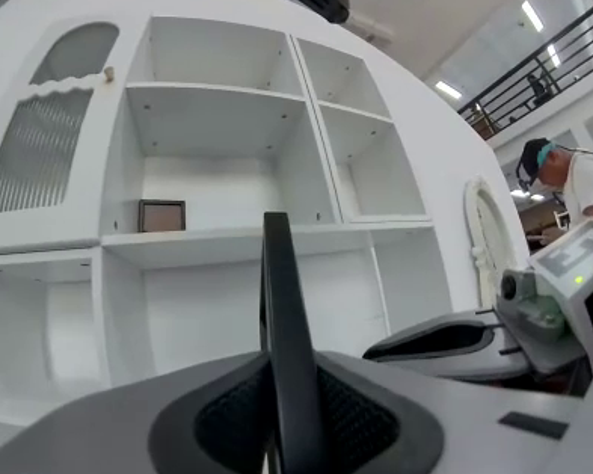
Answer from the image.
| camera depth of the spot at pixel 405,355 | 14 cm |
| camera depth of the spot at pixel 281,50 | 58 cm |
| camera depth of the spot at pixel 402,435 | 4 cm |
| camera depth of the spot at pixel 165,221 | 50 cm |
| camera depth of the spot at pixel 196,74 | 62 cm |
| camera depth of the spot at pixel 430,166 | 108 cm |
